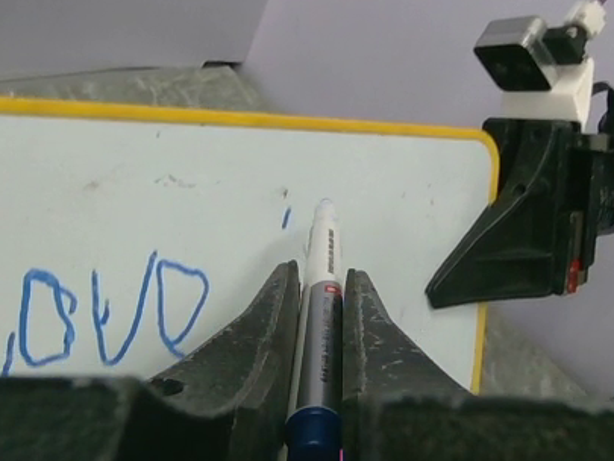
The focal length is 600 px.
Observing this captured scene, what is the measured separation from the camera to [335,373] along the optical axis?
10.8 cm

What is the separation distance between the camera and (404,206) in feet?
0.986

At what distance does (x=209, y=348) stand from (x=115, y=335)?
0.151 m

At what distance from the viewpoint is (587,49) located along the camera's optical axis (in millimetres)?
610

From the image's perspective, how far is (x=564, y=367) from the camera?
0.720 meters

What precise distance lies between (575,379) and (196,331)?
2.013 feet

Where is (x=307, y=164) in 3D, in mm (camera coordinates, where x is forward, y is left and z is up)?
(268, 0, 30)

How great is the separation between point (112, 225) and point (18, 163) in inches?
1.51

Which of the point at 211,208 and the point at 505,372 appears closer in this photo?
the point at 211,208

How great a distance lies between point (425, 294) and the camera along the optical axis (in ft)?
1.040

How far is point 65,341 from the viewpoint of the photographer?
0.738ft

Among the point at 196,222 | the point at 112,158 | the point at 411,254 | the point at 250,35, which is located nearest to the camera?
the point at 112,158

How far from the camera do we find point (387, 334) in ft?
0.329

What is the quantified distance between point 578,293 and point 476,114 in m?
0.253

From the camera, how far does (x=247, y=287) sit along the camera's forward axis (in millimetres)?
261

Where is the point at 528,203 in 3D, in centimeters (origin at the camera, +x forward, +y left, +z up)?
(32.1, -12.3, 1.5)

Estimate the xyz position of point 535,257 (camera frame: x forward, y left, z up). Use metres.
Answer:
(0.330, -0.131, -0.015)

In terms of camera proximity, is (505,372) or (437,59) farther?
(437,59)

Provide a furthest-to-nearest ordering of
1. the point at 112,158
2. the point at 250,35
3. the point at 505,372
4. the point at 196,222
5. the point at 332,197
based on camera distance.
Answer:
the point at 250,35 → the point at 505,372 → the point at 332,197 → the point at 196,222 → the point at 112,158

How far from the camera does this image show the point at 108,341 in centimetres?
23.3

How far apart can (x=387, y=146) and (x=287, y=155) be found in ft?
0.184

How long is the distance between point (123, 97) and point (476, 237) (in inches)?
21.84

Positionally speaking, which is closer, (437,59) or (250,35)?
(437,59)
